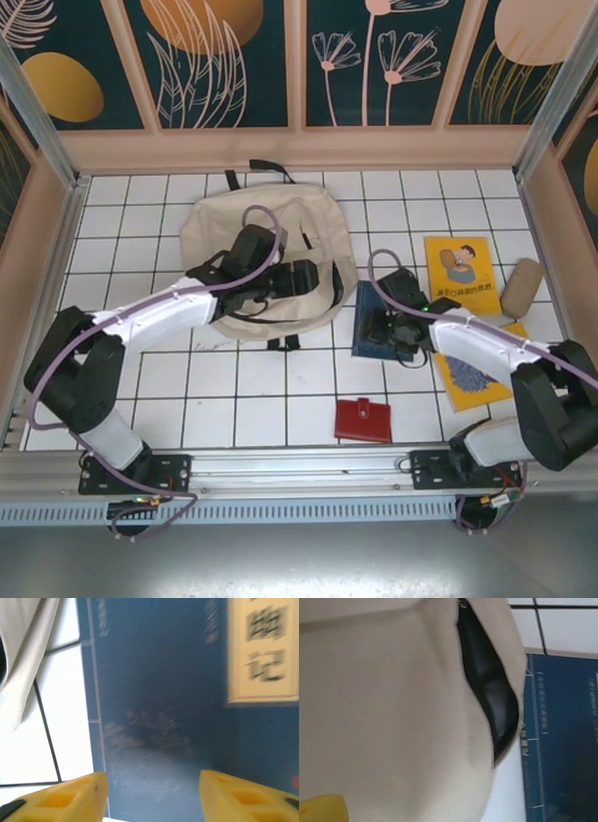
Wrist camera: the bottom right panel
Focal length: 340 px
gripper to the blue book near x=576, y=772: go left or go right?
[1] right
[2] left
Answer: [1]
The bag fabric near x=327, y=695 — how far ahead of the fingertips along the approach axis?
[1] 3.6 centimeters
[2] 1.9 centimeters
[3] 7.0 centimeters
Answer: [3]
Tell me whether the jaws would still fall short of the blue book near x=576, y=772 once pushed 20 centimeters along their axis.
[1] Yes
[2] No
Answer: [2]
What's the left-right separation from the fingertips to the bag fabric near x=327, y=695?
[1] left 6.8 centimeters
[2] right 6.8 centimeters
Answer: [1]
